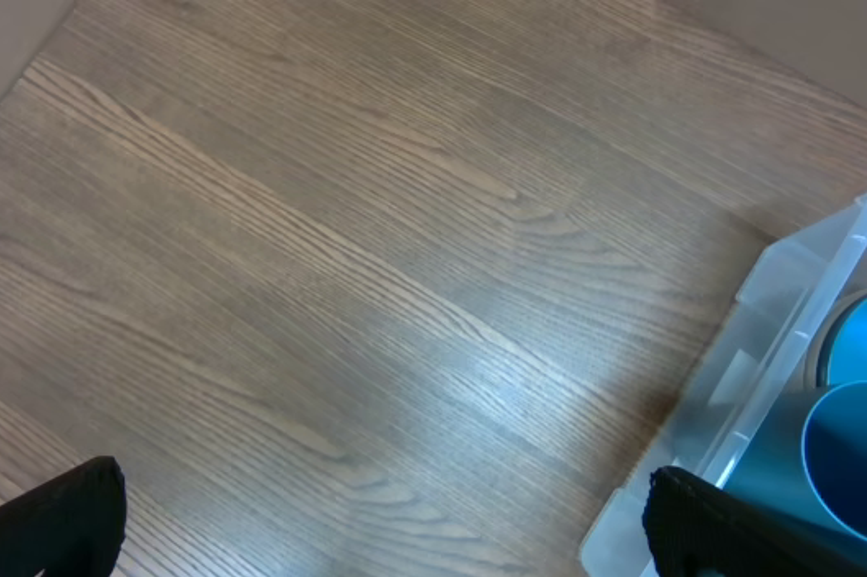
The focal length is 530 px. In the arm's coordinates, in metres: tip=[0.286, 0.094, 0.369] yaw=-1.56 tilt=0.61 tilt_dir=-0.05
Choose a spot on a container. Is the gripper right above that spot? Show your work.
Container: pixel (844, 256)
Going straight down, the gripper lands at: (372, 402)
Offset right in the image ≈ 0.318 m
Offset up in the image ≈ 0.104 m
Image right, in the arm's axes = (cos(yaw), sin(yaw)) = (cos(-1.56), sin(-1.56)) = (0.011, -1.000)
Image up, in the arm's axes = (-sin(yaw), cos(yaw)) = (1.000, 0.011)
Move = offset right × image right + offset up × image up = 0.318 × (0.011, -1.000) + 0.104 × (1.000, 0.011) = (0.107, -0.317) m
Target = tip + move = (0.286, 0.094) + (0.107, -0.317) = (0.393, -0.223) m
Length of the move = √(0.107² + (-0.317)²) = 0.335 m
Lined up (within 0.02 m)? 0.335 ≥ 0.02, so no
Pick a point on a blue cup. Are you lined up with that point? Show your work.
Blue cup: pixel (798, 461)
Going straight down, the gripper lands at: (372, 402)
Offset right in the image ≈ 0.243 m
Offset up in the image ≈ -0.026 m
Image right, in the arm's axes = (cos(yaw), sin(yaw)) = (cos(-1.56), sin(-1.56)) = (0.011, -1.000)
Image up, in the arm's axes = (-sin(yaw), cos(yaw)) = (1.000, 0.011)
Move = offset right × image right + offset up × image up = 0.243 × (0.011, -1.000) + (-0.026) × (1.000, 0.011) = (-0.023, -0.243) m
Target = tip + move = (0.286, 0.094) + (-0.023, -0.243) = (0.263, -0.149) m
Length of the move = √((-0.023)² + (-0.243)²) = 0.244 m
Lined up (within 0.02 m)? 0.244 ≥ 0.02, so no
